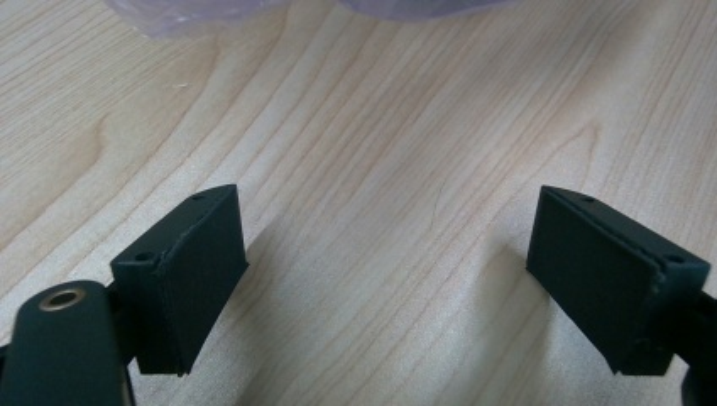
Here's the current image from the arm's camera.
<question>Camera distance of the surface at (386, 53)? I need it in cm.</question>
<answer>13.7 centimetres.</answer>
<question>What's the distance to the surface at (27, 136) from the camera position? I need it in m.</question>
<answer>0.120 metres.</answer>
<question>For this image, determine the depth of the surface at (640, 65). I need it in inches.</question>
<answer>5.3 inches.</answer>
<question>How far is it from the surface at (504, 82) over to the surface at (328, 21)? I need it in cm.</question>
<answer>7.2 centimetres.</answer>
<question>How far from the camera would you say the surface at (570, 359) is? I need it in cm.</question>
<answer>9.1 centimetres.</answer>
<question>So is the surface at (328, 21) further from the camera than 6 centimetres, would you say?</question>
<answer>Yes.</answer>
